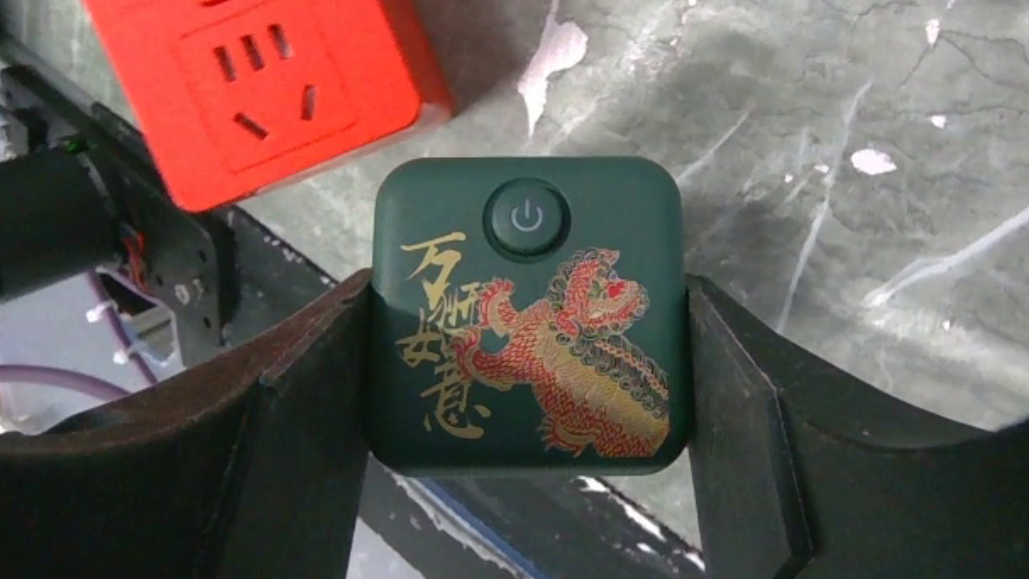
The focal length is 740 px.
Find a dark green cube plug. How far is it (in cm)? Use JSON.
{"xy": [530, 376], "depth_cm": 12.3}
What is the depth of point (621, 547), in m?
0.24
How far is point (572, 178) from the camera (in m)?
0.13
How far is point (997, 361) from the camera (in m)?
0.15
